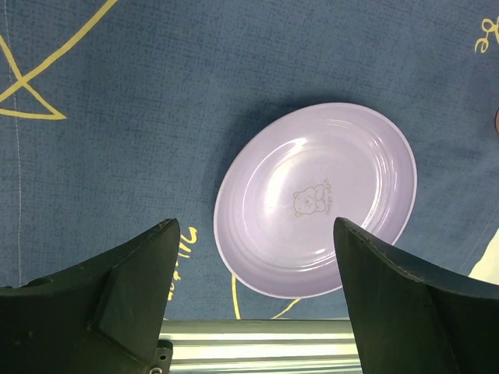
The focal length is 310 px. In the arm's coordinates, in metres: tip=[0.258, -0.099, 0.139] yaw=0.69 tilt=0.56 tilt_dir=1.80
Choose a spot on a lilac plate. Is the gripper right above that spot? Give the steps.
Lilac plate: pixel (328, 161)
Going straight down, the gripper lands at: (218, 159)
Offset right in the picture ≈ 0.102 m
Offset up in the picture ≈ -0.009 m
Picture right, in the arm's axes = (cos(yaw), sin(yaw)) = (cos(0.69), sin(0.69)) = (0.771, 0.637)
Picture up, in the arm's axes = (-sin(yaw), cos(yaw)) = (-0.637, 0.771)
Move = offset right · picture right + offset up · picture up = 0.102 · (0.771, 0.637) + (-0.009) · (-0.637, 0.771) = (0.084, 0.058) m
New position = tip + move = (0.258, -0.099) + (0.084, 0.058) = (0.342, -0.041) m
Length of the move = √(0.084² + 0.058²) = 0.102 m
Lined up (within 0.02 m)? 0.102 ≥ 0.02, so no
